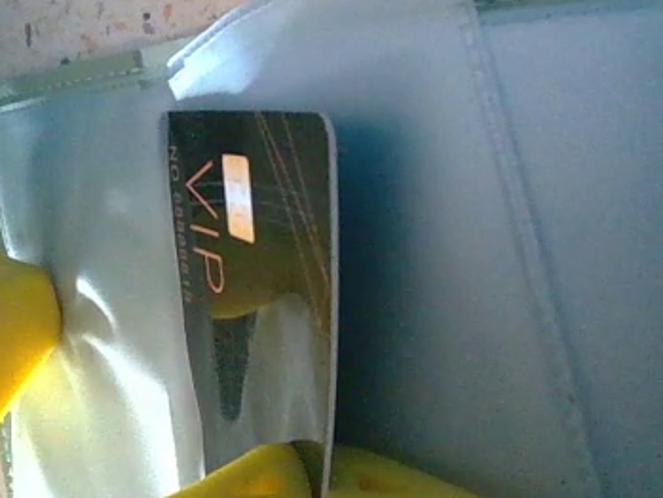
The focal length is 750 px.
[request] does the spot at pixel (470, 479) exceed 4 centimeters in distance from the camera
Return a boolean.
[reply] true
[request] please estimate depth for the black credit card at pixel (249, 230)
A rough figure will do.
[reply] 9 centimeters
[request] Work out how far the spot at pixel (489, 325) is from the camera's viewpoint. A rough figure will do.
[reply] 8 centimeters
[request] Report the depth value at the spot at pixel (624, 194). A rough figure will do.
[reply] 8 centimeters
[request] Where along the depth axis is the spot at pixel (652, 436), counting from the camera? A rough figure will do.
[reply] 8 centimeters
